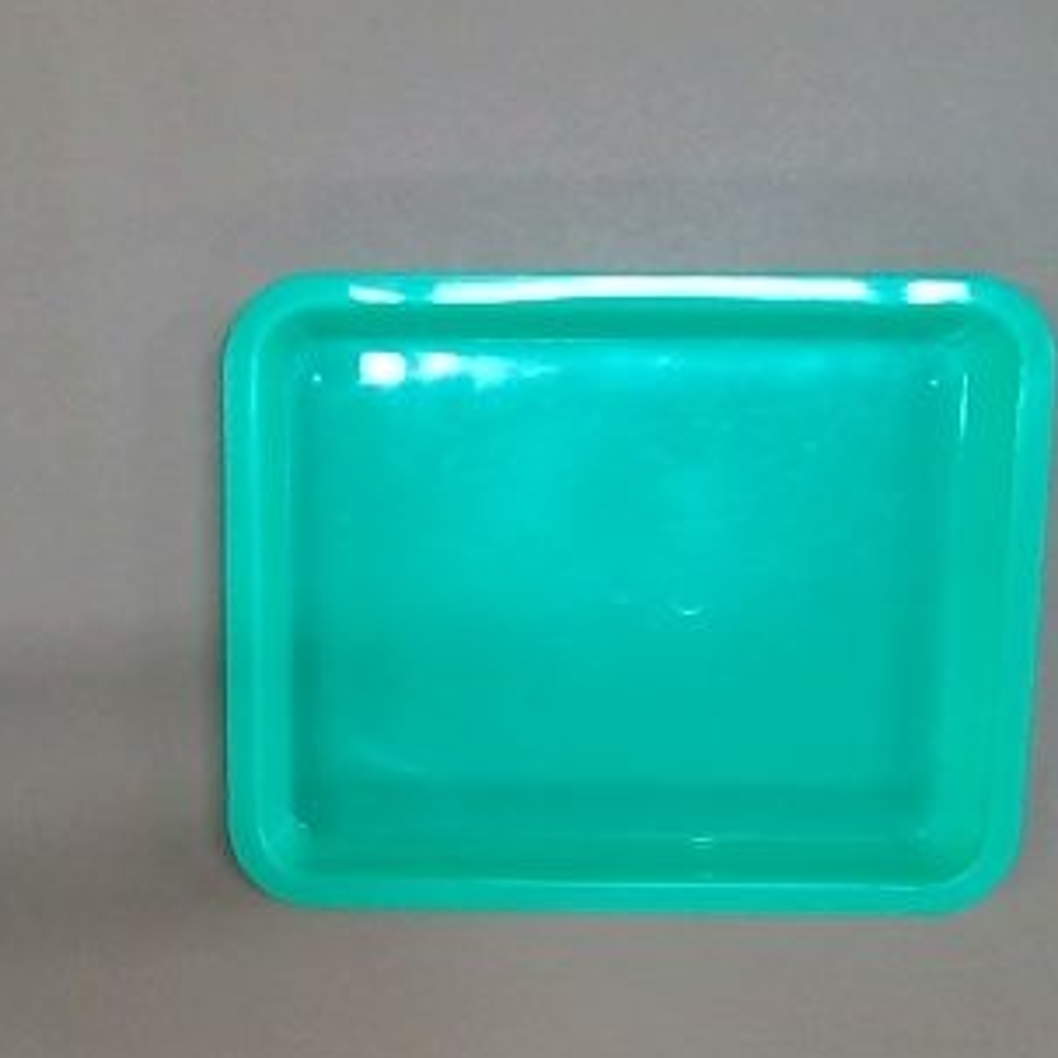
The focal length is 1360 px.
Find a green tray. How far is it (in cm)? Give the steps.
Position in the image: (633, 581)
Edges: (228, 595), (1035, 595)
Size in pixels = 1035 − 228 = 807 px
Real size ≈ 33.1 cm
Depth = focal length × real size / size in pixels = 1360 × 33.1 / 807 = 55.8 cm
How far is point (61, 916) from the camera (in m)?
0.609
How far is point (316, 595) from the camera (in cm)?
58.2
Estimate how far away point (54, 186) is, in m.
0.563
